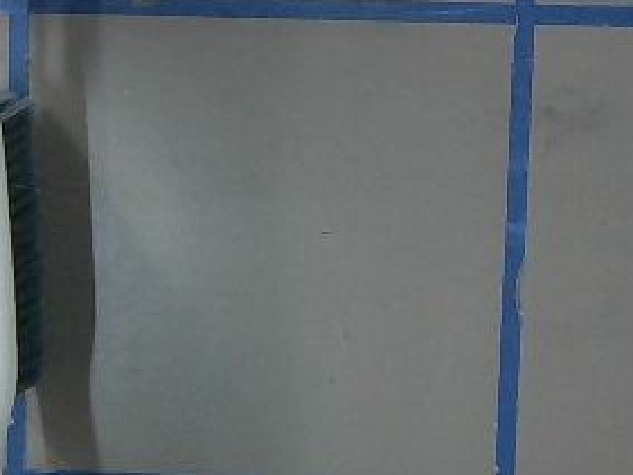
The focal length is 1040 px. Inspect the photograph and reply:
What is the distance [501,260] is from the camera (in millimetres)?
507

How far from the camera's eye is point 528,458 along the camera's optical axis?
0.524 m

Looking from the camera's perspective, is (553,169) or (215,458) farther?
(215,458)

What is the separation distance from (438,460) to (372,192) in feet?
0.450

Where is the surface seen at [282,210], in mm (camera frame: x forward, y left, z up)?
(513, 16, 13)

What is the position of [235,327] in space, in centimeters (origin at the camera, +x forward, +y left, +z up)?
(52.7, 3.9, -4.4)

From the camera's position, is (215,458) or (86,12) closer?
(86,12)

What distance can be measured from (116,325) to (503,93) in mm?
223

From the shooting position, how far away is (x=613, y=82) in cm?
48.5

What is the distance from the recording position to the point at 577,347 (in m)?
0.511

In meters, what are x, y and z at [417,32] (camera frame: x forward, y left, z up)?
(0.490, -0.048, 0.098)

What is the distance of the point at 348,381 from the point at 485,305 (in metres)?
0.078

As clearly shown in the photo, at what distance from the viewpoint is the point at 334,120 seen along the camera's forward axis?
1.648 ft

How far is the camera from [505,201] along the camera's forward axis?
501 mm

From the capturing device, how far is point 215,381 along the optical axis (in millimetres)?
533

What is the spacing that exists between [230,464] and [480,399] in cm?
12.9

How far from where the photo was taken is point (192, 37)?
0.502m

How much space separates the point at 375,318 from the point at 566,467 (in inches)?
4.71

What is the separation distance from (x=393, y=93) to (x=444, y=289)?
9.9 centimetres

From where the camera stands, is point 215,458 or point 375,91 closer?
point 375,91

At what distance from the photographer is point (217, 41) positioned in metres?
0.501
